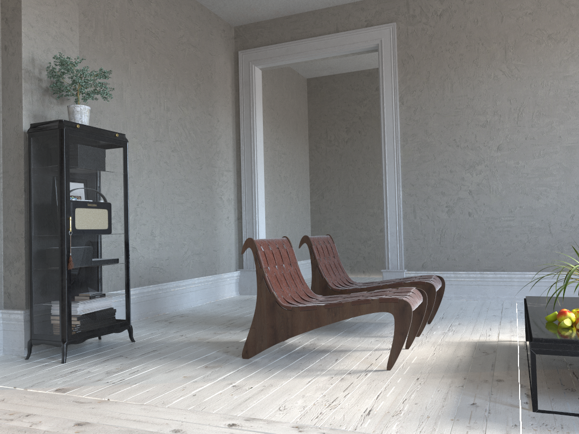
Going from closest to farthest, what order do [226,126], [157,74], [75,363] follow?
[75,363] < [157,74] < [226,126]

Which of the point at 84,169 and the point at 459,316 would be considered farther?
the point at 459,316

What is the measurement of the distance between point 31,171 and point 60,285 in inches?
29.2

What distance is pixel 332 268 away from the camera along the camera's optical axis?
3.92 metres

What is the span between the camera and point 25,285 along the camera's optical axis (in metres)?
3.22

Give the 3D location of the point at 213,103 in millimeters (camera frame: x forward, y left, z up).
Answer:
(5711, 1114, 1293)

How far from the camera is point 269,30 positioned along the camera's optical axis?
6008mm

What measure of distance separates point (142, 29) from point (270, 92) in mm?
2635

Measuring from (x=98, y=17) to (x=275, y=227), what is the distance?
3.66m

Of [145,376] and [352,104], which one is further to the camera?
[352,104]

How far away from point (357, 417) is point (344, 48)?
453cm

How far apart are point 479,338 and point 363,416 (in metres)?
1.63

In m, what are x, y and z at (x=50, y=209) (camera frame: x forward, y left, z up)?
(3.05, 1.59, 0.04)

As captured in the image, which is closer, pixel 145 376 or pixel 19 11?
pixel 145 376

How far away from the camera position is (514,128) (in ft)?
16.3

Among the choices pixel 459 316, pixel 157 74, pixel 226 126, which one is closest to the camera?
pixel 459 316

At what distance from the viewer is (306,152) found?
27.0 feet

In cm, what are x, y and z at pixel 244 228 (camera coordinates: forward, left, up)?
(605, 80, -14)

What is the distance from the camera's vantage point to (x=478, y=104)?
16.7ft

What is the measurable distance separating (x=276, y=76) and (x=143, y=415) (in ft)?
19.6

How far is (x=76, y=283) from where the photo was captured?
3.08 meters

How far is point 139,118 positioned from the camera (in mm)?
4558

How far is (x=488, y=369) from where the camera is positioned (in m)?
2.61
